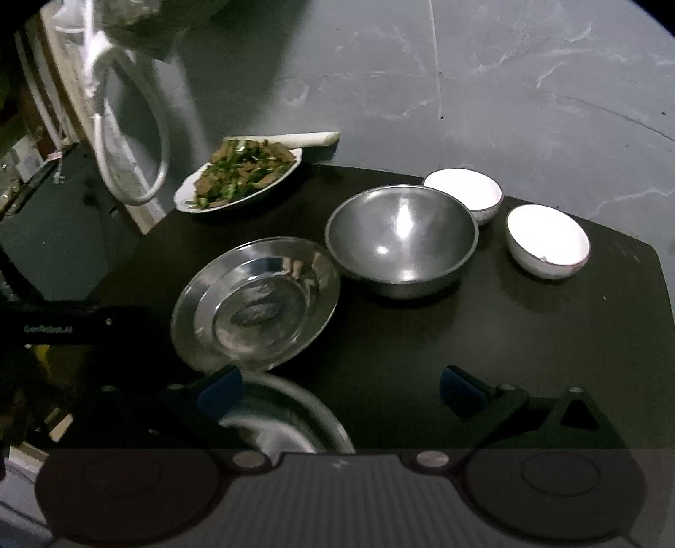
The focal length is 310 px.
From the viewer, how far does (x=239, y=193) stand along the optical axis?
0.373 meters

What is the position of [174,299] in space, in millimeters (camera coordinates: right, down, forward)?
(-186, 13, 316)

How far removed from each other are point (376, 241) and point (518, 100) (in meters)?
0.227

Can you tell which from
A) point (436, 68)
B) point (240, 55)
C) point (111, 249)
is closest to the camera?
point (436, 68)

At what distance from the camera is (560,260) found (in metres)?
0.239

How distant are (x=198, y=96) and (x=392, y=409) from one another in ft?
1.905

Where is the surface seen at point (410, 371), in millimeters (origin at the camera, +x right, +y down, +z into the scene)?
(52, 62, 225)

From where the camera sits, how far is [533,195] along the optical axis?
32.2cm

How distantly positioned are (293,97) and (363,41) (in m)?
0.140

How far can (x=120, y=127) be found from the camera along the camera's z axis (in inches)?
18.99

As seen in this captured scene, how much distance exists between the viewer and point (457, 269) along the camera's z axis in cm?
21.3

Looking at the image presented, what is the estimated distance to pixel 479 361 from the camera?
218 millimetres

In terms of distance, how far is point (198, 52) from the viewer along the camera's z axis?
1.206 ft

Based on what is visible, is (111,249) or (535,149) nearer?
(535,149)

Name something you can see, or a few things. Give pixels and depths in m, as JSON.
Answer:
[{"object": "table", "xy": [527, 358], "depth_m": 0.209}, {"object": "blurred metal dish", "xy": [291, 417], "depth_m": 0.192}, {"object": "steel plate", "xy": [255, 306], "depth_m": 0.281}]

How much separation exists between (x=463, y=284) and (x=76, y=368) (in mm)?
445

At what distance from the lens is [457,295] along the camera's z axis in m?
0.260

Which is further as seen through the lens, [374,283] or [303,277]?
[303,277]
